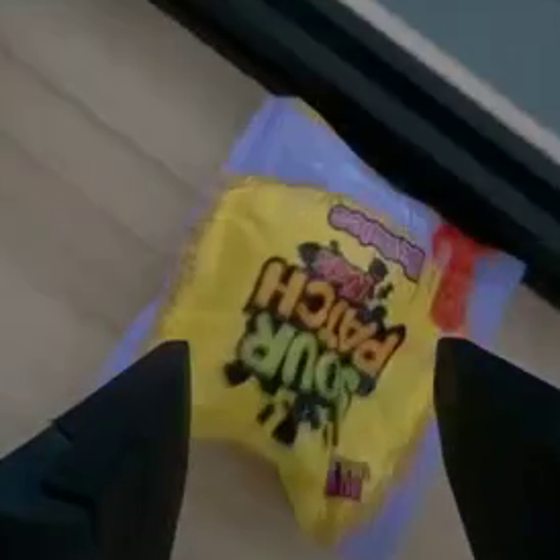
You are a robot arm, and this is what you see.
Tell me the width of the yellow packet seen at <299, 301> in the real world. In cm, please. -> Something like 6.4 centimetres.
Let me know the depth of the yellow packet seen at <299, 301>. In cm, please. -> Somewhere near 13.7 centimetres.
